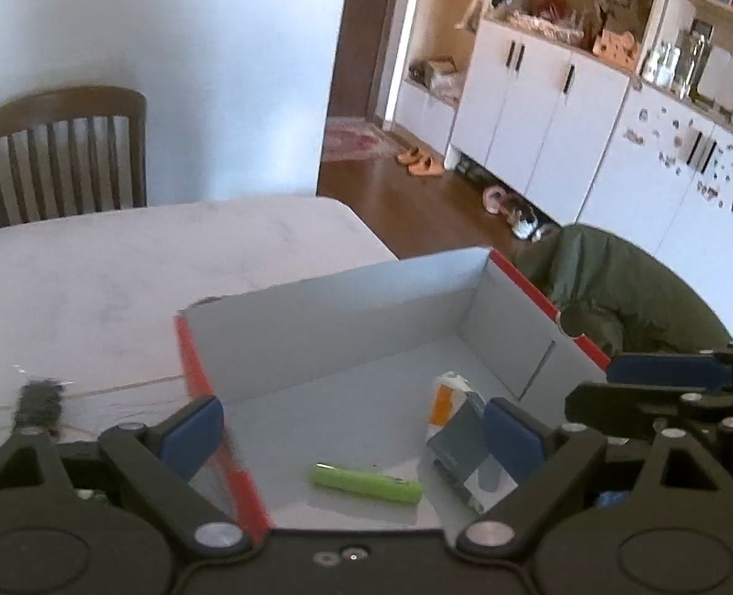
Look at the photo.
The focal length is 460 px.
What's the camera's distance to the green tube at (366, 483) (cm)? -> ~30.9 cm.
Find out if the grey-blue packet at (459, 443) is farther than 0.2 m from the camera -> Yep.
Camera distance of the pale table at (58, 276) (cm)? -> ~42.5 cm.
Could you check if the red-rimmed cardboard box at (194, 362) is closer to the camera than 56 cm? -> Yep.
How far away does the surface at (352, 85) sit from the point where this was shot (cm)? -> ~291.2 cm.
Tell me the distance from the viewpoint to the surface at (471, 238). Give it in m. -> ~2.160 m.
